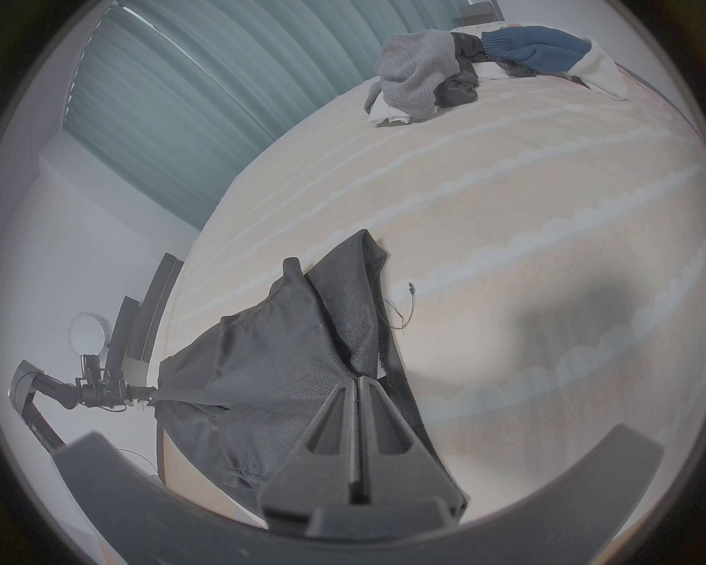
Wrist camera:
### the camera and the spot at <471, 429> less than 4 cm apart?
no

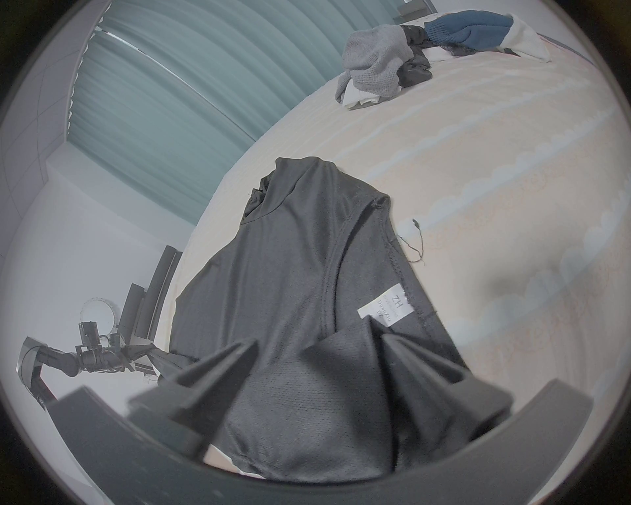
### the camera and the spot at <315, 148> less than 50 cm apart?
yes

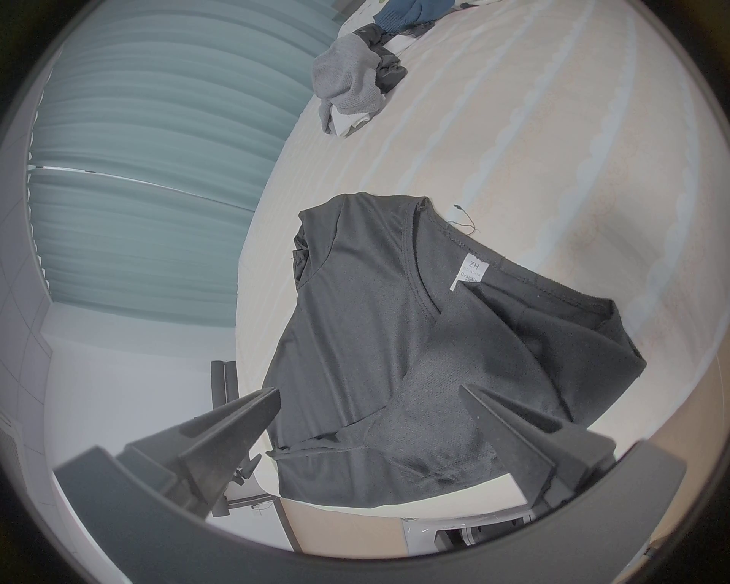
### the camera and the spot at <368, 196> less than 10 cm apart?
no

